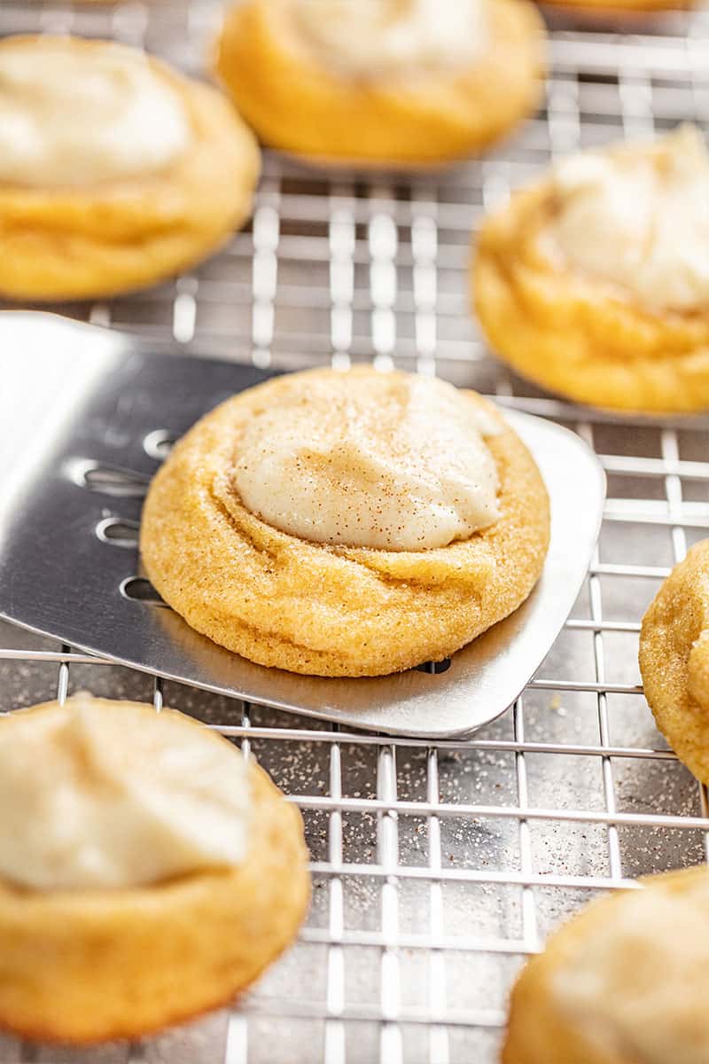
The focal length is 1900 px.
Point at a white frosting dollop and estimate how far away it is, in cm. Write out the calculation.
Pixel: (370, 461)
Endpoints: (236, 452), (495, 469)
Size in the image = sqrt((495 - 236)^2 + (469 - 452)^2) = 260 px
True size: about 4.1 cm
Distance from the camera = focal length * true size / size in the image = 1900 * 4.1 / 260 = 30.0 cm
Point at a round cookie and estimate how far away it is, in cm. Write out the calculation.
Pixel: (331, 579)
Endpoints: (140, 537), (536, 579)
Size in the image = sqrt((536 - 140)^2 + (579 - 537)^2) = 398 px
True size: about 6.2 cm
Distance from the camera = focal length * true size / size in the image = 1900 * 6.2 / 398 = 29.6 cm
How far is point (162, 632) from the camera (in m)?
0.302
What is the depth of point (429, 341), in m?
0.374
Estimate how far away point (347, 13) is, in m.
0.399
